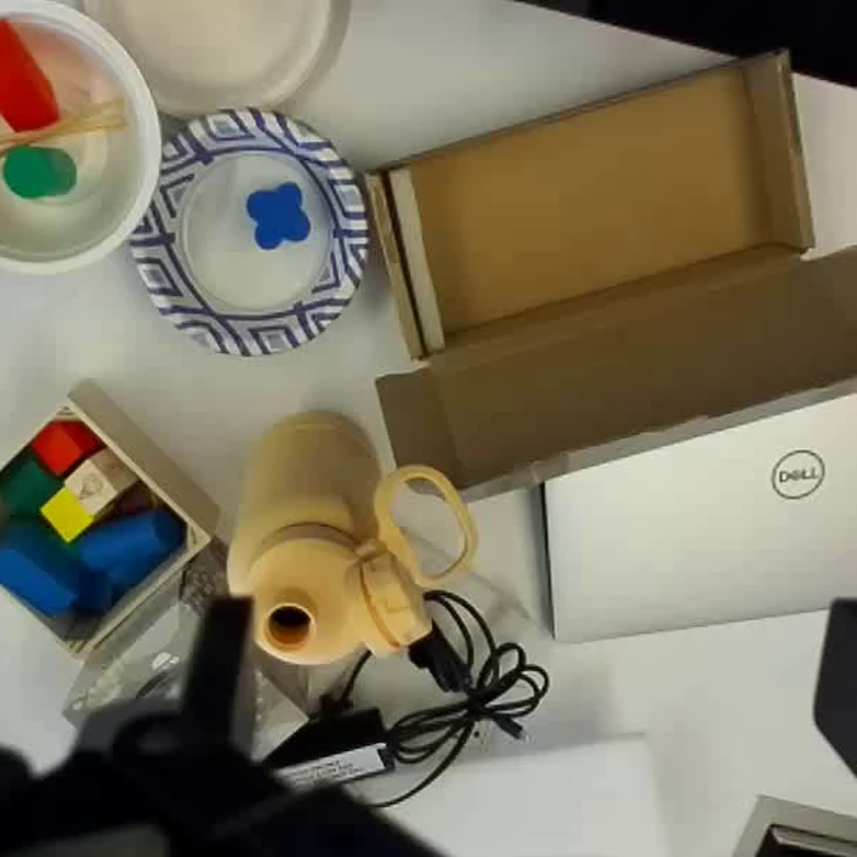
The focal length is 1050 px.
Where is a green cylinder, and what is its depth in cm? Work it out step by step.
Location: (39, 172)
Endpoints: (2, 173), (76, 173)
Span in pixels = 76 - 2 = 74 px
True span ≈ 4.5 cm
Depth = focal length · true span / span in pixels = 1050 · 4.5 / 74 = 63.9 cm
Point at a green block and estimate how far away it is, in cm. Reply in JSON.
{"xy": [27, 487], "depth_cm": 70.3}
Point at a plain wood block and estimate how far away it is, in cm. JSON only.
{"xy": [100, 481], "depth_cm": 69.6}
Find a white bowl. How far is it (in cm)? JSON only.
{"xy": [116, 178], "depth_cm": 65.2}
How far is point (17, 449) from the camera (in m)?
0.683
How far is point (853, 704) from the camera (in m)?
0.149
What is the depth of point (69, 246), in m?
0.645
